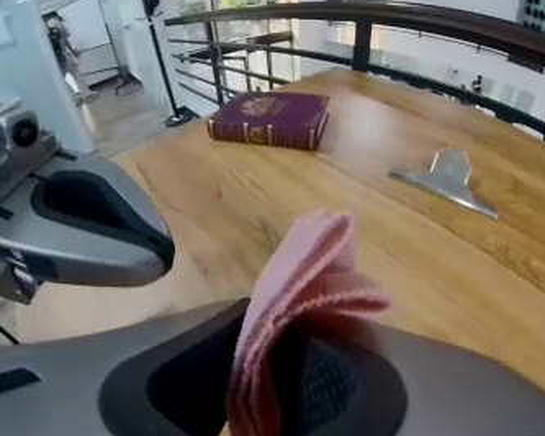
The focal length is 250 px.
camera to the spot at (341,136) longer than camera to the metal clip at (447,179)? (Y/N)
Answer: Y.
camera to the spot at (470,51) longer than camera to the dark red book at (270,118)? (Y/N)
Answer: Y.
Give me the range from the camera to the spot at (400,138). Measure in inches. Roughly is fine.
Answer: 17 inches.
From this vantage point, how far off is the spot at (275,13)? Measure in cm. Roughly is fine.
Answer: 96 centimeters.
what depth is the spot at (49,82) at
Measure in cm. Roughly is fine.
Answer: 145 centimeters.
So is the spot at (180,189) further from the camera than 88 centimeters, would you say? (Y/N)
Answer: N.
